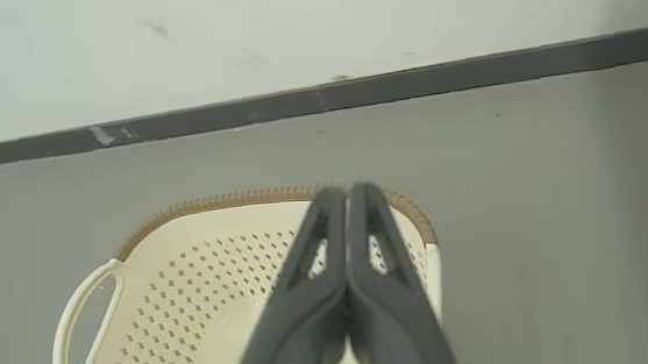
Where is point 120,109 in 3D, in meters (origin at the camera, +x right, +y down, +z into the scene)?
(-0.283, -0.101, 0.797)

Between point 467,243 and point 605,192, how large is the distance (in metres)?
0.134

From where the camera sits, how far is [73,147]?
83.5 cm

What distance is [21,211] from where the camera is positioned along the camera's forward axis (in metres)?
0.776

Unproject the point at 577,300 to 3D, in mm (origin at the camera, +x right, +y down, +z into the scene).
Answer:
(210, 98, 483)

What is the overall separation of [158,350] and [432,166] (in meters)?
0.326

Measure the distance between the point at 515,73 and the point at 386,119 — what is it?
150 mm

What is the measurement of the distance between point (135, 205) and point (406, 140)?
342 mm

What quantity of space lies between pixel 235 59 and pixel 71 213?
0.963 feet

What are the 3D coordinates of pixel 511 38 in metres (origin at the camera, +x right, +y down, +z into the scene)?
(0.196, -0.151, 0.611)

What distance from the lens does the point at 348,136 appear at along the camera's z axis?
2.221ft

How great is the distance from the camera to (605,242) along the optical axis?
506 millimetres

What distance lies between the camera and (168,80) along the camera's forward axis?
2.421 ft

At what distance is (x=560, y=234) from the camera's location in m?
0.523

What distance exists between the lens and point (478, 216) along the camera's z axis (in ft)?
1.835

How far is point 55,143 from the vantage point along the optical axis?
0.845 meters

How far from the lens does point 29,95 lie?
806 mm

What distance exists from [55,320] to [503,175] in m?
0.507
